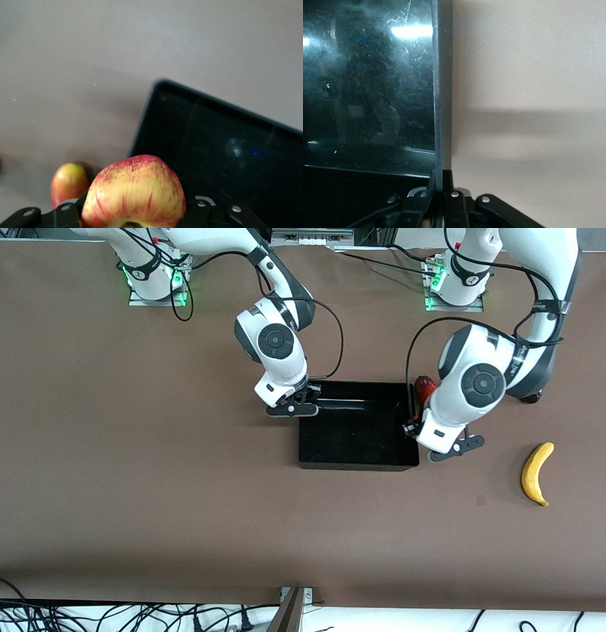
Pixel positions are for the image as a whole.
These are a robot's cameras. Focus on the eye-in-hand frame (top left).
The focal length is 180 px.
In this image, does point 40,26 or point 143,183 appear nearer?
point 143,183

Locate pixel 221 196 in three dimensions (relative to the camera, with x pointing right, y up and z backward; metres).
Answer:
(0.128, -0.149, -0.340)

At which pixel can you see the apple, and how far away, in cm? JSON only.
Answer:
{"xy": [135, 192], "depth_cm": 10.7}

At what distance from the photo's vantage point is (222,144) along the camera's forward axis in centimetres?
31.6

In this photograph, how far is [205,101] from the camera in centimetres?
30.0

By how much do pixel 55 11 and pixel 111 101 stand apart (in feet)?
0.524

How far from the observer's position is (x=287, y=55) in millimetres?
278

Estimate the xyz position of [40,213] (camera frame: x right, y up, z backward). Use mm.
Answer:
(-65, -56, -106)

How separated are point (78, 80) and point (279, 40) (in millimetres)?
318

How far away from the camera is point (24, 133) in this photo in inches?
12.91

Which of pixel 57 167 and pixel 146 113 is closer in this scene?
pixel 146 113

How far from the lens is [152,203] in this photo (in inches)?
4.16

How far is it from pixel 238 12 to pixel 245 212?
0.274 meters

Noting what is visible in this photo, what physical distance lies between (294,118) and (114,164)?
1.026 feet

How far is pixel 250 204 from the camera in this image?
34.2 cm

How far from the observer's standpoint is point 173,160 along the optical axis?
0.327 meters

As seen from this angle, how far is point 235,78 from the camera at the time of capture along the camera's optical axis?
29.0 cm

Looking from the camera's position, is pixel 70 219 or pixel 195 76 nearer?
pixel 70 219
